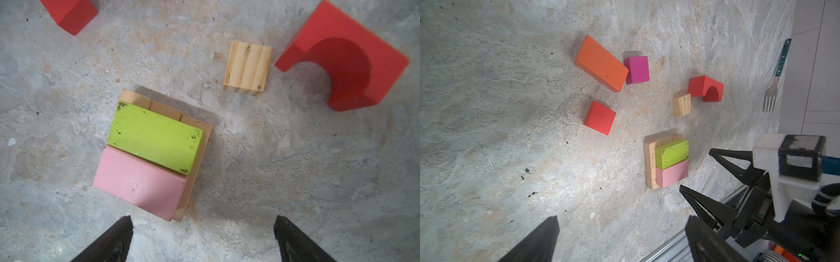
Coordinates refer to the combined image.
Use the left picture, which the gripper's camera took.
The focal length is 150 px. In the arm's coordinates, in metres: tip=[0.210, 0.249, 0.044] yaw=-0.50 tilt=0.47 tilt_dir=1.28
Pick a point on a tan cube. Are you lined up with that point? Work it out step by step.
Tan cube: pixel (248, 68)
Where the gripper would land: (205, 203)
Error right in the image: about 0.033 m
Error up in the image: about 0.099 m
Image right, in the arm's axes = (cos(yaw), sin(yaw)) = (cos(-0.50), sin(-0.50)) = (0.878, -0.479)
Image up, in the arm's axes = (-sin(yaw), cos(yaw)) = (0.479, 0.878)
Move = error right * image right + error up * image up = 0.033 * (0.878, -0.479) + 0.099 * (0.479, 0.878) = (0.076, 0.071) m
Goal = tip + move = (0.210, 0.249) + (0.076, 0.071) = (0.286, 0.320) m
Distance to move = sqrt(0.076^2 + 0.071^2) = 0.104 m
Lined up (within 0.02 m)? 0.104 >= 0.02, so no
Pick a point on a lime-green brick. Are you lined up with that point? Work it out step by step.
Lime-green brick: pixel (154, 138)
Where the gripper would land: (205, 203)
Error right in the image: about -0.031 m
Error up in the image: about 0.053 m
Image right, in the arm's axes = (cos(yaw), sin(yaw)) = (cos(-0.50), sin(-0.50)) = (0.878, -0.479)
Image up, in the arm's axes = (-sin(yaw), cos(yaw)) = (0.479, 0.878)
Move = error right * image right + error up * image up = -0.031 * (0.878, -0.479) + 0.053 * (0.479, 0.878) = (-0.002, 0.061) m
Goal = tip + move = (0.210, 0.249) + (-0.002, 0.061) = (0.208, 0.310) m
Distance to move = sqrt((-0.002)^2 + 0.061^2) = 0.061 m
Lined up (within 0.02 m)? 0.061 >= 0.02, so no
